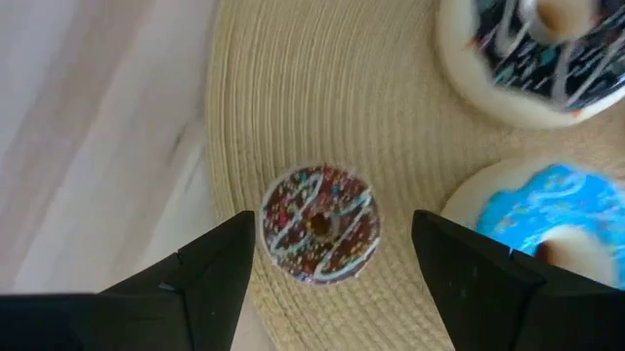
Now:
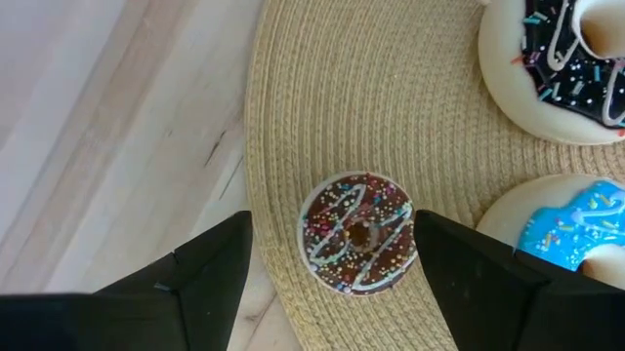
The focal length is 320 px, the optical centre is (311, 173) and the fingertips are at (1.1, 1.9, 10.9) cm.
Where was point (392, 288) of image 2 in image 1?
[354, 276]
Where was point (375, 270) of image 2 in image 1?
[336, 259]
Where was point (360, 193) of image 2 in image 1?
[318, 184]
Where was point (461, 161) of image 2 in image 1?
[424, 148]
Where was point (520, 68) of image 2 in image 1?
[473, 54]
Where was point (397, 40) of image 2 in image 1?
[355, 34]
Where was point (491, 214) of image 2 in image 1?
[454, 200]
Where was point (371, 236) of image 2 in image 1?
[333, 226]
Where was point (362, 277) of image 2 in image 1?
[323, 266]
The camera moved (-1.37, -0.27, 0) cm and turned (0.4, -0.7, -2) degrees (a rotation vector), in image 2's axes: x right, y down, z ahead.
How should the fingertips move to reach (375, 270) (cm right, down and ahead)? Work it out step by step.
Match in image 1: (336, 259)
Lens distortion: small
Without the rotation = (336, 259) rotated by (-0.4, 0.7, 2) degrees = (337, 262)
Shift in x = 337 - 375 = -38 px
Pixels from centre = 337 - 311 = 26 px
Depth = (focal length · move right - pixels from centre · move ahead) / shift = (320 · (-1.37) - 26 · 0) / (-38) = (-438.4 - 0) / (-38) = -438.4 / (-38) = 11.5 cm
Right of the camera = (x - centre x) · depth / focal length = (375 - 311) · 11.5 / 320 = 2.3 cm
Down from the camera = (y - centre y) · depth / focal length = (270 - 173) · 11.5 / 320 = 3.5 cm
From the fingertips = (right, down, depth) - fingertips = (2.3, 3.5, 11.5) - (1.1, 1.9, 10.9) = (1.2, 1.6, 0.6) cm
Between the fingers? maybe
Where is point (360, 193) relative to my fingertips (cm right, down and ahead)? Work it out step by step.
Match in image 1: (318, 184)
Lens distortion: small
Without the rotation = (318, 184) rotated by (-0.4, 0.7, 2) degrees = (321, 187)
Shift in x = 321 - 360 = -39 px
Pixels from centre = 321 - 311 = 10 px
Depth = (focal length · move right - pixels from centre · move ahead) / shift = (320 · (-1.37) - 10 · 0) / (-39) = (-438.4 - 0) / (-39) = -438.4 / (-39) = 11.2 cm
Right of the camera = (x - centre x) · depth / focal length = (360 - 311) · 11.2 / 320 = 1.7 cm
Down from the camera = (y - centre y) · depth / focal length = (193 - 173) · 11.2 / 320 = 0.7 cm
From the fingertips = (right, down, depth) - fingertips = (1.7, 0.7, 11.2) - (1.1, 1.9, 10.9) = (0.6, -1.2, 0.3) cm
Between the fingers? maybe
